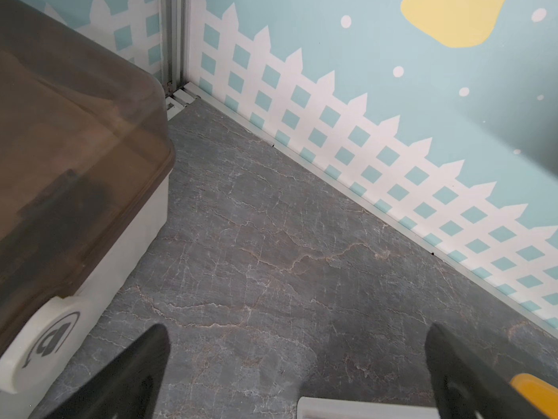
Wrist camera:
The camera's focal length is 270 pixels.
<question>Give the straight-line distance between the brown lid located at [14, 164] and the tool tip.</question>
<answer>16.0 cm.</answer>
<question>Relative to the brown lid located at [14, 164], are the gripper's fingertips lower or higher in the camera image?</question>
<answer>Lower.</answer>
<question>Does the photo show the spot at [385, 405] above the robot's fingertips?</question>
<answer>No.</answer>
